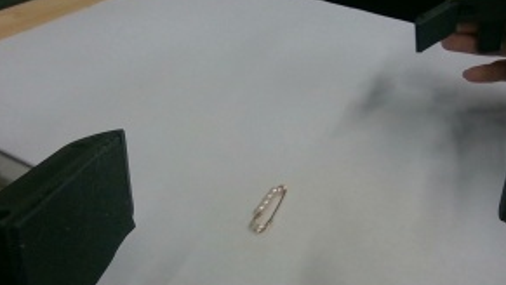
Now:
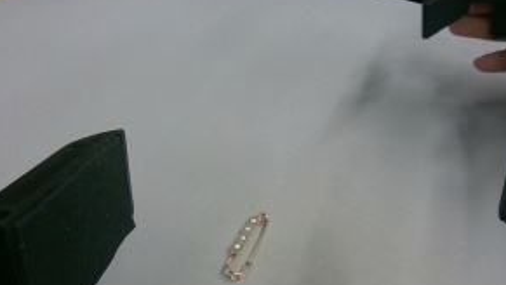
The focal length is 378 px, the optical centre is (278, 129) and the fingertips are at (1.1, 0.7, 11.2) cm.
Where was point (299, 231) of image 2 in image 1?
[312, 202]
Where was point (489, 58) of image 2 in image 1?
[476, 70]
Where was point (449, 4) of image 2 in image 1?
[439, 24]
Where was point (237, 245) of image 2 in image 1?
[261, 207]
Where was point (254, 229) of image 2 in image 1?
[274, 197]
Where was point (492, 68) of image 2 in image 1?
[479, 79]
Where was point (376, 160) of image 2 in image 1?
[378, 154]
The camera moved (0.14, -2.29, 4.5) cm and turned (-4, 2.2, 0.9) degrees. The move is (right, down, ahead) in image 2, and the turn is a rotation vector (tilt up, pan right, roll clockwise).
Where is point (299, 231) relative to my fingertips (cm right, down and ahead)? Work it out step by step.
Same point in image 1: (312, 202)
Lens distortion: small
Without the rotation = (312, 202) rotated by (4, -2.2, -0.9) degrees = (298, 174)
Parallax in y = 174 - 231 = -57 px
Pixels from centre = 174 - 129 = 45 px
Depth = (focal length · move down - pixels from centre · move ahead) / parallax = (378 · (-2.29) - 45 · 4.5) / (-57) = (-865.62 - 202.5) / (-57) = -1068.12 / (-57) = 18.7 cm
Right of the camera = (x - centre x) · depth / focal length = (299 - 278) · 18.7 / 378 = 1.0 cm
Down from the camera = (y - centre y) · depth / focal length = (231 - 129) · 18.7 / 378 = 5.0 cm
Offset = (right, down, depth) - fingertips = (1.0, 5.0, 18.7) - (1.1, 0.7, 11.2) = (-0.1, 4.3, 7.5) cm
Between the fingers? no
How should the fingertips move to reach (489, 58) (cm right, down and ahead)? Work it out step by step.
Same point in image 1: (476, 70)
Lens distortion: small
Without the rotation = (476, 70) rotated by (4, -2.2, -0.9) degrees = (459, 41)
Parallax in x = 459 - 489 = -30 px
Pixels from centre = 459 - 278 = 181 px
Depth = (focal length · move right - pixels from centre · move ahead) / parallax = (378 · 0.14 - 181 · 4.5) / (-30) = (52.92 - 814.5) / (-30) = -761.58 / (-30) = 25.4 cm
Right of the camera ≈ 14.3 cm
Down from the camera ≈ -4.9 cm
Offset = (right, down, depth) - fingertips = (14.3, -4.9, 25.4) - (1.1, 0.7, 11.2) = (13.2, -5.6, 14.2) cm
Between the fingers? no
